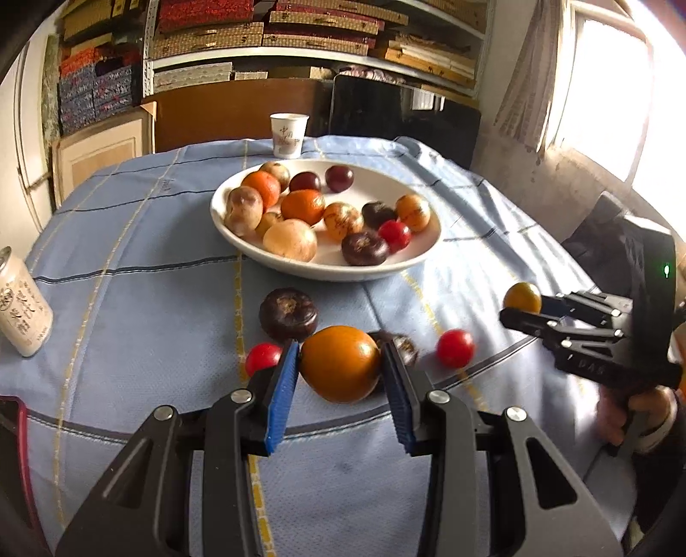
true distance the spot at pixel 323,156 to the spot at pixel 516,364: 489 mm
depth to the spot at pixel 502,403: 162 mm
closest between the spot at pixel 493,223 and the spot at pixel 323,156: the spot at pixel 493,223
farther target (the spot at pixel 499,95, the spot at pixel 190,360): the spot at pixel 499,95
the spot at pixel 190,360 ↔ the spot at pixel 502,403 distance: 235 mm
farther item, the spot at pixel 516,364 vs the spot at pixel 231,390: the spot at pixel 516,364
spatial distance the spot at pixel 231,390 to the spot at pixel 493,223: 441 mm
